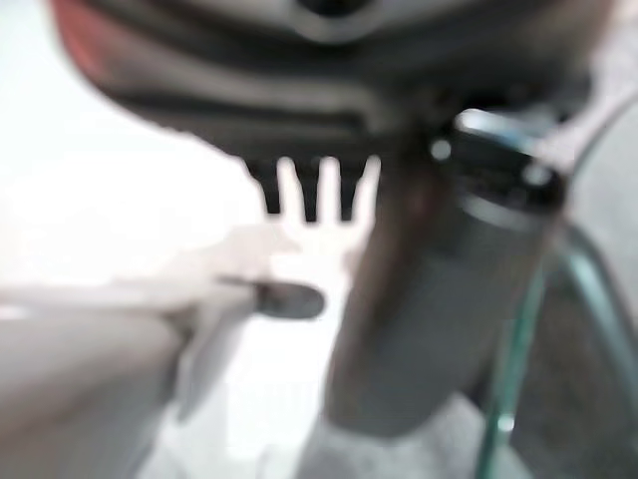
pixel (540, 335) distance from lens = 15.6 centimetres
farther object (pixel (124, 377) | pixel (43, 390)) = pixel (124, 377)
depth to pixel (287, 283) = 49.3 centimetres
pixel (456, 390) depth value = 7.0 centimetres
true distance pixel (43, 390) to pixel (469, 342) = 13.3 centimetres
pixel (439, 380) camera range = 7.0 centimetres
measured depth of pixel (469, 342) = 6.4 centimetres
